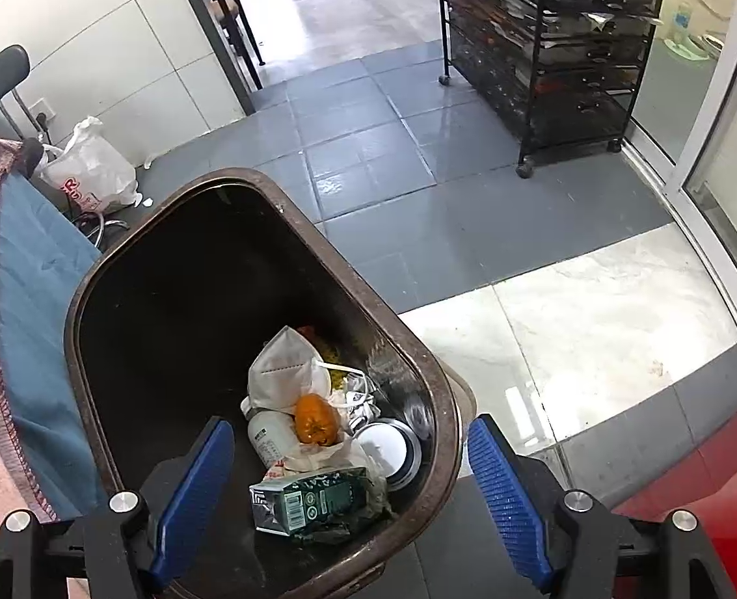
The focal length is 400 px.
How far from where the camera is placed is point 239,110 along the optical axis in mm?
1214

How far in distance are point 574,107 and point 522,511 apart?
961 mm

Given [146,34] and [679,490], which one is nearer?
[679,490]

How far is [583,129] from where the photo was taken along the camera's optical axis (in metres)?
0.83

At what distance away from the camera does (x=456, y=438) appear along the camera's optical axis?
176 millimetres

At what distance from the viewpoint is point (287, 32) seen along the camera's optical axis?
1867mm

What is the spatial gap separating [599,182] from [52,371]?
1.10 meters

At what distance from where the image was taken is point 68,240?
1.462 feet

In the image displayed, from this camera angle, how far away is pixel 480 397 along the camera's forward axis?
693 mm

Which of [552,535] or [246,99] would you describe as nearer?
[552,535]

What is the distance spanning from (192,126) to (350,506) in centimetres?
130.8

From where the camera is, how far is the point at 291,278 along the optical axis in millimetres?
398

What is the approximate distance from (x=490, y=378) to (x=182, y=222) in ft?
1.94

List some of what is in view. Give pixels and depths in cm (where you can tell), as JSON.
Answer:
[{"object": "black wire rack", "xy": [553, 24]}, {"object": "white plastic sack", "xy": [91, 173], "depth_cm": 97.1}]

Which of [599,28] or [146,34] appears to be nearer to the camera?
[599,28]

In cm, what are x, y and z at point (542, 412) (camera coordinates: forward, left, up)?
(65.9, -31.9, -20.2)

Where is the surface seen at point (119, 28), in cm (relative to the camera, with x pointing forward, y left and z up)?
(79.1, 70.7, 80.6)

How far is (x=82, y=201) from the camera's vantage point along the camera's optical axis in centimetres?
100.1
